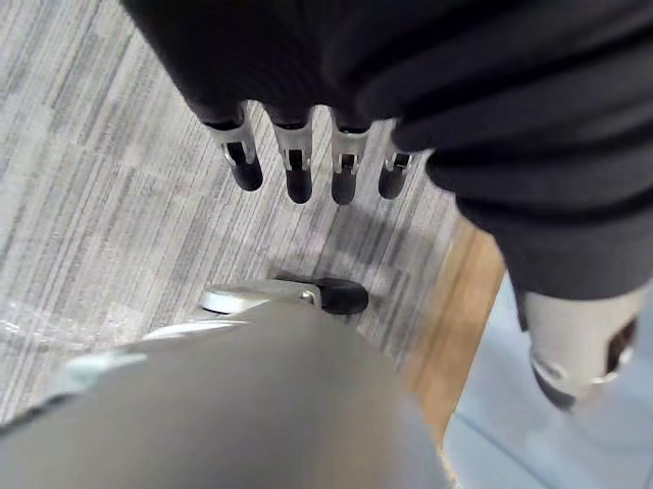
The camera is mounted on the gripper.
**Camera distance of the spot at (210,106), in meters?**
0.094 m

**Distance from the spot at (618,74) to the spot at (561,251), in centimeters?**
3.3 cm

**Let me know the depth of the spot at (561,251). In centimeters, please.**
6.3 cm

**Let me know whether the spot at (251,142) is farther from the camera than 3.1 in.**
yes

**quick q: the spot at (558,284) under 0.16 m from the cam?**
yes

